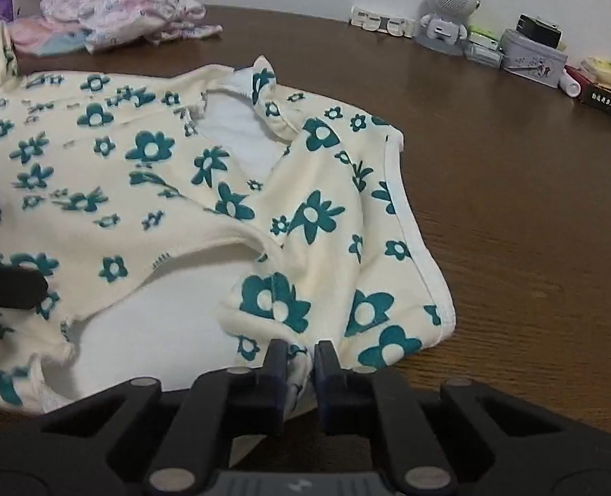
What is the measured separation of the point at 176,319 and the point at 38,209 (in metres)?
0.118

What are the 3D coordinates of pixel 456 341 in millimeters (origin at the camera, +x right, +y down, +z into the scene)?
(74, 46, 203)

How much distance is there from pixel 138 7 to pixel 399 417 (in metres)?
0.529

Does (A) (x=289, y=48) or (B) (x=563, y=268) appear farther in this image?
(A) (x=289, y=48)

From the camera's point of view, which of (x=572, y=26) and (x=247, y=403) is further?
(x=572, y=26)

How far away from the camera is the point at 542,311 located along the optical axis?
225 millimetres

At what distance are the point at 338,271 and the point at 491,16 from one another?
26.17 inches

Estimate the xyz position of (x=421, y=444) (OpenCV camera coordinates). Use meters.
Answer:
(0.020, 0.033, 0.067)

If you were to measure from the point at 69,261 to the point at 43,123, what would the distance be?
0.536 ft

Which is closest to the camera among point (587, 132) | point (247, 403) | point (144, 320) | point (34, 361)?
point (247, 403)

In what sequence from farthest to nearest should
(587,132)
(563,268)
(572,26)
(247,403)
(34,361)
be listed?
(572,26) > (587,132) > (563,268) > (34,361) > (247,403)

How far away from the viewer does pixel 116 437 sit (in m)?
0.065

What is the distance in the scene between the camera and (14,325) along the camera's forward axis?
0.537 ft

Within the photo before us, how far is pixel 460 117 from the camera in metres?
0.412

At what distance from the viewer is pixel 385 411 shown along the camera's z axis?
80 mm

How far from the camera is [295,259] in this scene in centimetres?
20.5

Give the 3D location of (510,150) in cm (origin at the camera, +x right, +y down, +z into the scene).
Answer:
(19.5, -9.3, 37.8)

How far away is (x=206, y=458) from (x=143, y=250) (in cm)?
15.2

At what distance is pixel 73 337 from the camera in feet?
0.561

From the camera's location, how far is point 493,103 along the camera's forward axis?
1.537 ft

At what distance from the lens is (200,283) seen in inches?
7.88

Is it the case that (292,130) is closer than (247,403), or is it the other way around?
(247,403)

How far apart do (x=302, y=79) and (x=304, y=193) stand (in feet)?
0.779
